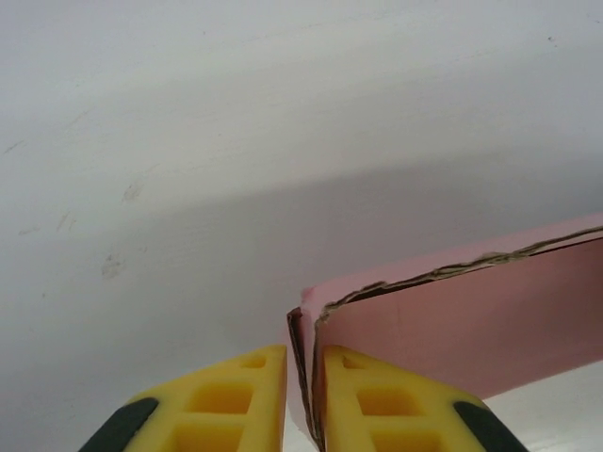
(1) How much distance separates the camera from the spot at pixel (321, 129) in cm?
Solution: 27.0 centimeters
(2) Report the depth value at the spot at pixel (450, 117). [cm]
Solution: 27.3 centimeters
(3) please estimate depth for the spot at pixel (63, 324)
[cm]
Solution: 22.9 centimeters
(4) depth of the spot at pixel (544, 229)
[cm]
Solution: 24.2 centimeters
